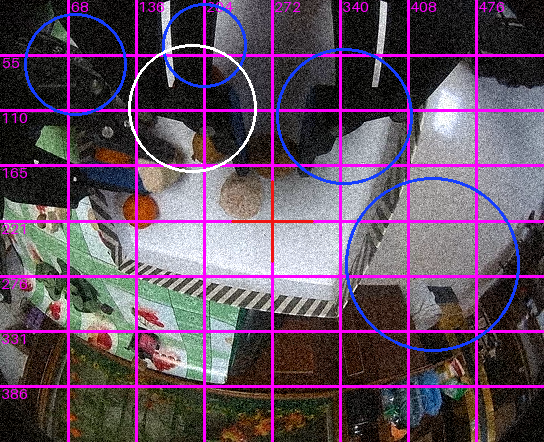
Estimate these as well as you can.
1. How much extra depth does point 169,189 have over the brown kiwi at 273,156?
4.8cm
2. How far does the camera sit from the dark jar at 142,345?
30.3cm
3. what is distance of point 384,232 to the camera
11.2cm
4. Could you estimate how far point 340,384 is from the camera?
87.2cm
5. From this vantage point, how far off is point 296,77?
10.5cm
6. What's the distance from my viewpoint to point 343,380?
88.5cm
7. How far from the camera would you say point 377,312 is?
116.5cm
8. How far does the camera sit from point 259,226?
16.5cm
